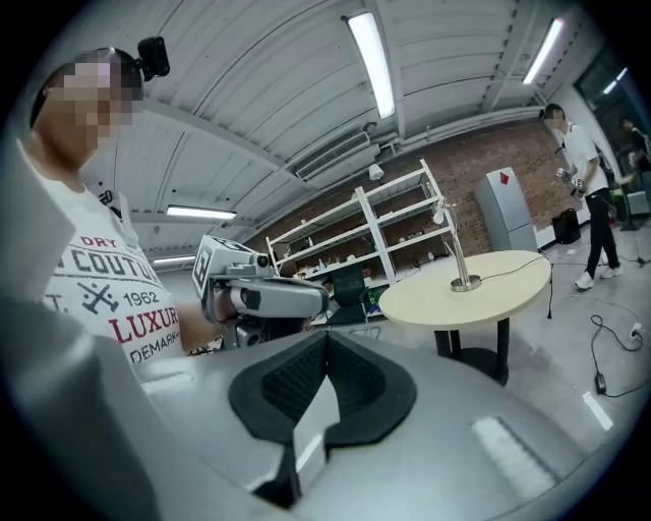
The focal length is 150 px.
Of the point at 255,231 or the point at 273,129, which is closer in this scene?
the point at 273,129

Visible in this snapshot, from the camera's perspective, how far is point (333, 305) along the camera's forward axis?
2.532m

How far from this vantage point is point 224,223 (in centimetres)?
254.6

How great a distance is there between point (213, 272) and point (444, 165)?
3.006 meters

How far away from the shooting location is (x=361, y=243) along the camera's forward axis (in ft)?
8.461

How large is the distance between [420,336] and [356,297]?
846 mm

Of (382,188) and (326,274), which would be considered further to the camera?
(326,274)

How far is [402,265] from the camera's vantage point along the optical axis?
2.338 m

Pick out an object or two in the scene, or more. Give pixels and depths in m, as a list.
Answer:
- lamp (460, 258): 0.545 m

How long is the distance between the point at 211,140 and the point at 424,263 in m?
3.085

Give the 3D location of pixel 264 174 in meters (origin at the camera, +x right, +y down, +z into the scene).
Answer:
(-0.994, -1.327, 2.138)

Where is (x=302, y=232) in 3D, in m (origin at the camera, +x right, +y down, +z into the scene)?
(-0.447, -0.460, 2.631)

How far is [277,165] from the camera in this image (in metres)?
1.837

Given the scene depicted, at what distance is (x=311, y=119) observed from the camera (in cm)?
143.0

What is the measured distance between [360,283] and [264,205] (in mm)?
2601

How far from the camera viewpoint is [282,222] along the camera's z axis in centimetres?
326.4

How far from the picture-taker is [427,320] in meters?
0.487

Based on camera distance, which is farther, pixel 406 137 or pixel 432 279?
pixel 406 137
